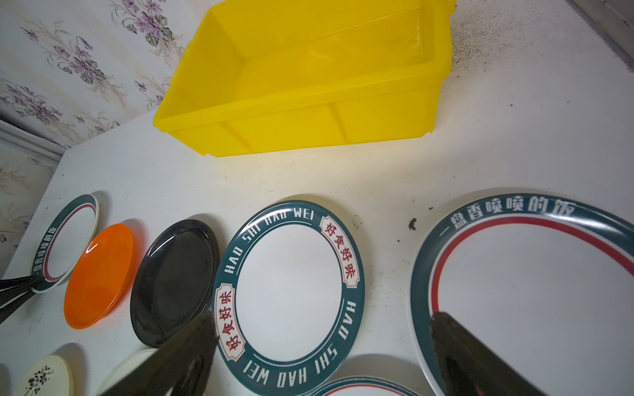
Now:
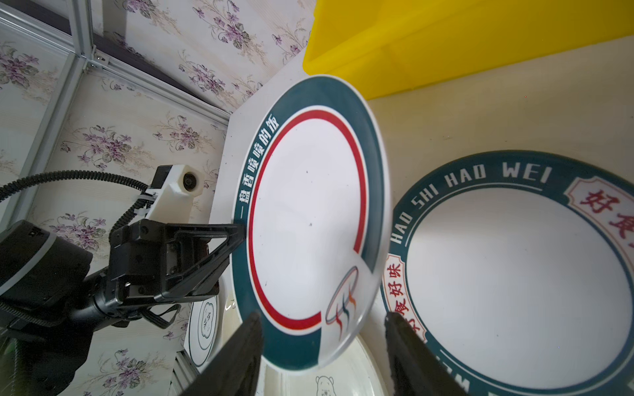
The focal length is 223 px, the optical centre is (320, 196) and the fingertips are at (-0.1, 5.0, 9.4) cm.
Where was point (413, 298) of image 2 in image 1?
[239, 318]
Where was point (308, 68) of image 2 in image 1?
[158, 124]
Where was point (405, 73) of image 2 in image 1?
[241, 142]
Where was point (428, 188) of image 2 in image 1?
[253, 227]
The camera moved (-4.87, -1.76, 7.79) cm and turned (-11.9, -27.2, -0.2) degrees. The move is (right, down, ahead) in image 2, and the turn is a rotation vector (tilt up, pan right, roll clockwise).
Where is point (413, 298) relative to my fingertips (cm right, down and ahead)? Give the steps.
Match in image 1: (239, 318)
Lens distortion: small
Corrected for the turn = (239, 318) rotated by (11.9, 27.2, 0.2) degrees = (350, 258)
Parallax in x = 350 − 413 = -63 px
Pixels from centre = 350 − 320 = 30 px
Depth = (focal length × move right − pixels from centre × move ahead) ÷ parallax = (223 × (-4.87) − 30 × 7.79) ÷ (-63) = (-1086.01 − 233.7) ÷ (-63) = -1319.71 ÷ (-63) = 20.9 cm
Right of the camera ≈ 8.8 cm
Down from the camera ≈ 9.0 cm
From the fingertips = (right, down, depth) − fingertips = (8.8, 9.0, 20.9) − (-0.1, 5.0, 9.4) = (8.9, 4.0, 11.5) cm
Between the fingers? no
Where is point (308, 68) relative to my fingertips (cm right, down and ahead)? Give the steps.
Match in image 1: (158, 124)
Lens distortion: small
Corrected for the turn = (158, 124) rotated by (11.9, 27.2, 0.2) degrees = (279, 88)
Parallax in x = 279 − 308 = -29 px
Pixels from centre = 279 − 320 = -41 px
Depth = (focal length × move right − pixels from centre × move ahead) ÷ parallax = (223 × (-4.87) − (-41) × 7.79) ÷ (-29) = (-1086.01 − (-319.39)) ÷ (-29) = -766.62 ÷ (-29) = 26.4 cm
Right of the camera ≈ -1.5 cm
Down from the camera ≈ -14.2 cm
From the fingertips = (right, down, depth) − fingertips = (-1.5, -14.2, 26.4) − (-0.1, 5.0, 9.4) = (-1.4, -19.2, 17.0) cm
Between the fingers? no
